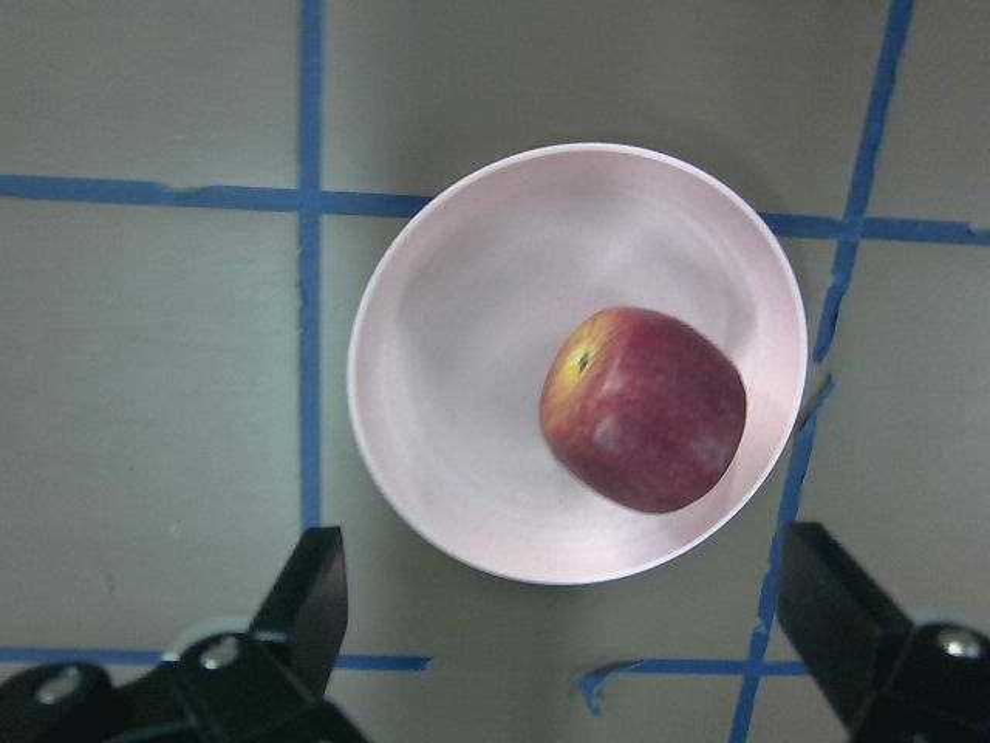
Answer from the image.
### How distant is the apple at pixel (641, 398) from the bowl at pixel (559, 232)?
About 9.1 centimeters

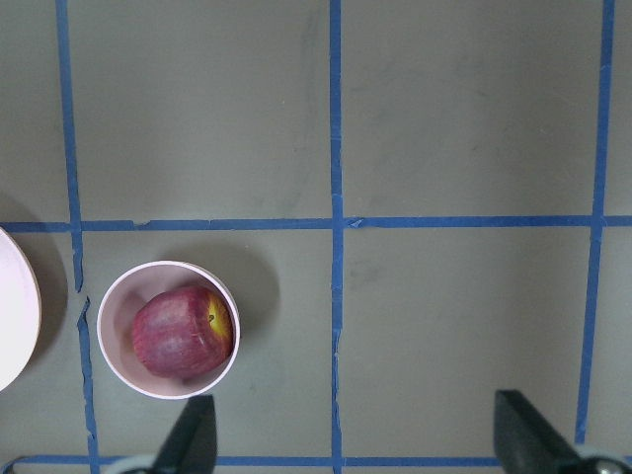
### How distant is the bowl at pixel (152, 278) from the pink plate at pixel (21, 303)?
About 13.4 centimeters

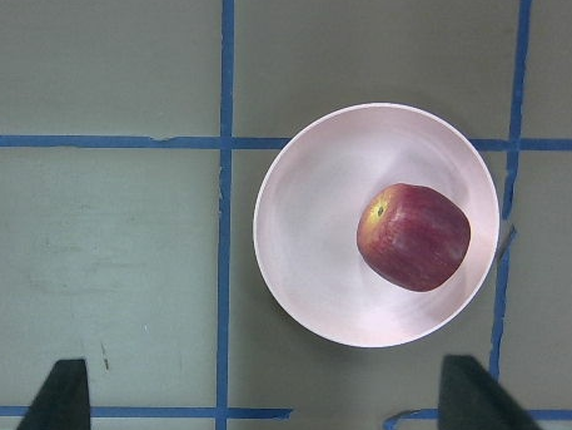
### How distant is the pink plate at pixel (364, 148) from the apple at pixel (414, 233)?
About 9.8 centimeters

